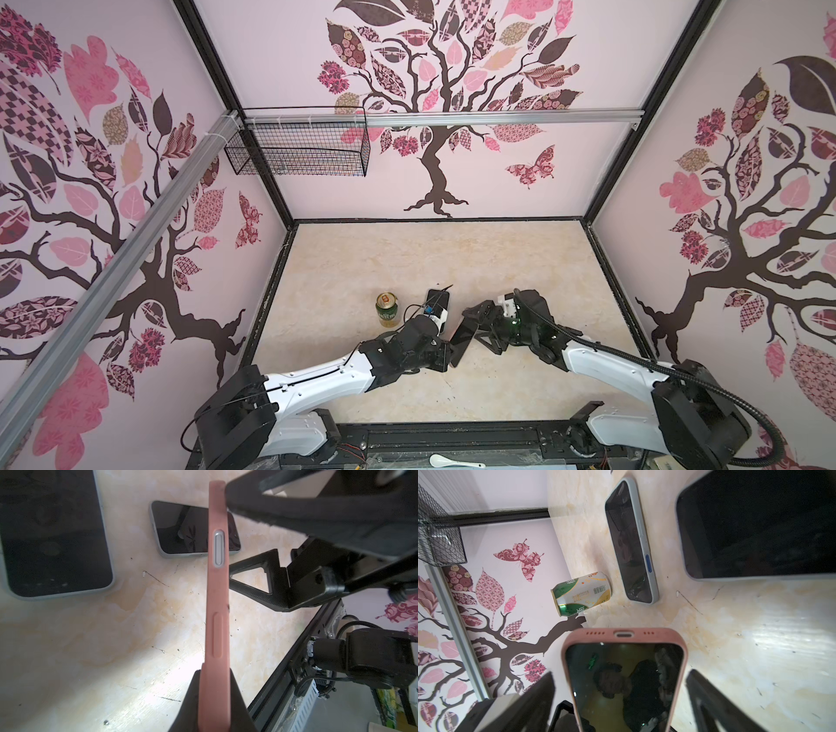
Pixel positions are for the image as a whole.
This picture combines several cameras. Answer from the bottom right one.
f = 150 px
| point-to-point distance the point at (660,540)–the point at (790,520) (centimeters) | 10 |
| the point at (790,520) z distance from camera (centimeters) | 8 |
| lens-to-point at (535,499) distance (centimeters) | 64 |
| distance between the point at (583,663) and the point at (454,513) (centimeters) | 86 |
| viewer distance to the point at (583,663) (centimeters) | 9 |
| extra camera distance the point at (456,490) compared to the point at (660,540) (centimeters) | 33 |
| distance from the point at (456,490) to the point at (535,499) (centimeters) | 24 |
